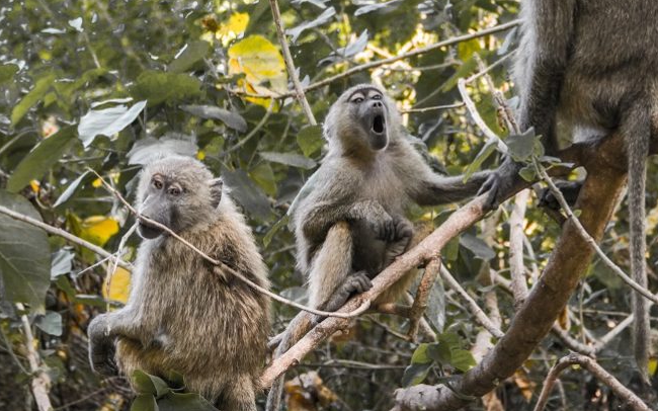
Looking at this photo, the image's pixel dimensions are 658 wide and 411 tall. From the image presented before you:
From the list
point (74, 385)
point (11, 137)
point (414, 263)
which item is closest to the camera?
point (414, 263)

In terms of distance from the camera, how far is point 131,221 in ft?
20.0

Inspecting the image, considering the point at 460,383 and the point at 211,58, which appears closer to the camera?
the point at 460,383

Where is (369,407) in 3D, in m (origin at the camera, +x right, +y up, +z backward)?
(0.32, -1.62, -9.21)

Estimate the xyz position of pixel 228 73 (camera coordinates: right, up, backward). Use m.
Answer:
(-0.56, 0.74, -6.28)

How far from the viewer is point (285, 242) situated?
8.27 m

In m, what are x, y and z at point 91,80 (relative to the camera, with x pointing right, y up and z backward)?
(-1.62, 0.85, -7.61)

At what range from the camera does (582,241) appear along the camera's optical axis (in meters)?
4.64

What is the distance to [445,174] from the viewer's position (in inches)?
263

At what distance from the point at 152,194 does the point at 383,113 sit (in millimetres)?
1366

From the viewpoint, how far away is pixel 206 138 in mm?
6352

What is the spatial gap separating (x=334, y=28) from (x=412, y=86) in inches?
35.6

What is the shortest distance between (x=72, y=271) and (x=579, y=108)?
3096 mm

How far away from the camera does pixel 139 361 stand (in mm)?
4938

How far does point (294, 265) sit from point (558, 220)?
3064 mm

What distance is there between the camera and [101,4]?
8.95m

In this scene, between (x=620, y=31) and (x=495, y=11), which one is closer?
(x=620, y=31)

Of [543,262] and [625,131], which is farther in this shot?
[543,262]

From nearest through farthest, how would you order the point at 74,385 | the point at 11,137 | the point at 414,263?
the point at 414,263
the point at 11,137
the point at 74,385

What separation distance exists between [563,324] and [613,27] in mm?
3088

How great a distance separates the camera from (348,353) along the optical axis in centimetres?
910

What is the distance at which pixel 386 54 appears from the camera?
9.04 meters

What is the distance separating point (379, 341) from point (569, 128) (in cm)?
421
